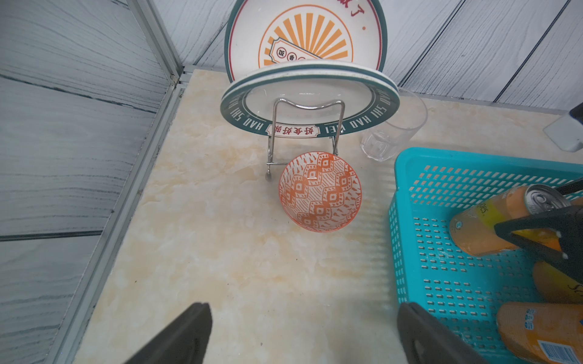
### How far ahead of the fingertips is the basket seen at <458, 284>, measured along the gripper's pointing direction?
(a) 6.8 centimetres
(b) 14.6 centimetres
(b) 14.6 centimetres

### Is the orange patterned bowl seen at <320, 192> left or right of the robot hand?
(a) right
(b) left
(a) right

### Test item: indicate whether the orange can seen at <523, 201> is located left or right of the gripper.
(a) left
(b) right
(b) right

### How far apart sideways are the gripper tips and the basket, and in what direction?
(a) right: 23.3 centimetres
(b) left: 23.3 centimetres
(a) right: 23.3 centimetres

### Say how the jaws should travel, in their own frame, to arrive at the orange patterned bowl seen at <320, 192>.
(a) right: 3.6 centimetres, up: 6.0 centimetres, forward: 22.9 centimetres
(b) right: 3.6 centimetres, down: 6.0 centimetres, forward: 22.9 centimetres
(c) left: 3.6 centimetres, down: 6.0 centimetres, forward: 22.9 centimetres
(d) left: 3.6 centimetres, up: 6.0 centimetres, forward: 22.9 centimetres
(b) right: 3.6 centimetres, down: 6.0 centimetres, forward: 22.9 centimetres

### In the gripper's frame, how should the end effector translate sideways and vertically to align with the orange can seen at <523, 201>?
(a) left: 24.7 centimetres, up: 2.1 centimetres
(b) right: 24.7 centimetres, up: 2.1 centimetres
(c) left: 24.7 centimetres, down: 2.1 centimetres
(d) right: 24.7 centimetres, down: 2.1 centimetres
(d) right: 24.7 centimetres, down: 2.1 centimetres

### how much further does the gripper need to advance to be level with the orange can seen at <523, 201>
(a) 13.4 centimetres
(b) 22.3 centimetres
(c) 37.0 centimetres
(a) 13.4 centimetres

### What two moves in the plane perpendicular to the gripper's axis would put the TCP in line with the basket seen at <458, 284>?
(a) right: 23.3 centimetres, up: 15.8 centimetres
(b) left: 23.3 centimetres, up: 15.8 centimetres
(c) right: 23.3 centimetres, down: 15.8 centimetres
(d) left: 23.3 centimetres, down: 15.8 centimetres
(c) right: 23.3 centimetres, down: 15.8 centimetres

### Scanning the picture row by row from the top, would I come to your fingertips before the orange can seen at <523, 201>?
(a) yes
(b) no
(b) no

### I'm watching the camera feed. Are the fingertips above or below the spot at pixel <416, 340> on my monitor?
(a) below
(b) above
(b) above

